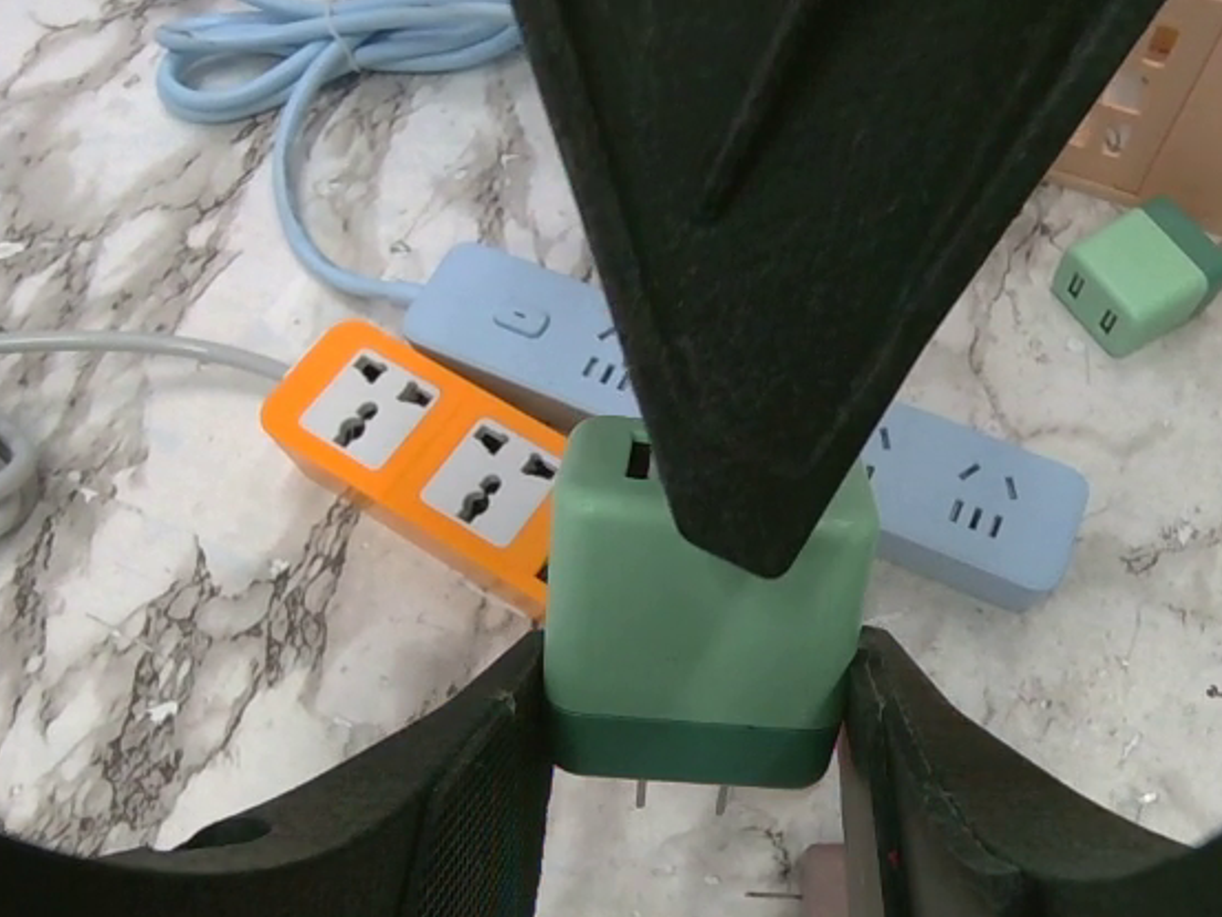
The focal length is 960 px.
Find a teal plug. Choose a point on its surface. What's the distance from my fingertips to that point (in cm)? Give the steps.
Where the fingertips would meet: pixel (702, 652), depth ≈ 14.9 cm
Teal plug: pixel (1141, 277), depth ≈ 33.2 cm
Forward = object depth - fingertip depth = 33.2 - 14.9 = 18.3 cm
Right of the fingertips ≈ 14.3 cm
Down from the fingertips ≈ -10.7 cm
Total distance = √(forward² + right² + down²) = √(18.3² + 14.3² + (-10.7)²) = 25.6 cm
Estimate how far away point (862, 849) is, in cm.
11.9
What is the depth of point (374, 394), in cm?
30.6
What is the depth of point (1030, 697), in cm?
30.1
